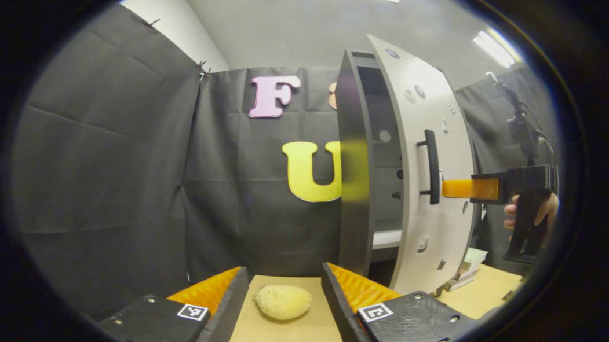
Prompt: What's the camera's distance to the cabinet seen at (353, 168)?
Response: about 576 mm

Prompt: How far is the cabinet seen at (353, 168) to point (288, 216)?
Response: about 440 mm

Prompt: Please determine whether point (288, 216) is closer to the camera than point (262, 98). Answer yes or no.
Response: yes

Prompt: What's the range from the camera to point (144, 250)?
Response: about 481 mm

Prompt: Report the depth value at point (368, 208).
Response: about 431 mm

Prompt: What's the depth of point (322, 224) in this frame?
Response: about 846 mm

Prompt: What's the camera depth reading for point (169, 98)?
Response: about 733 mm

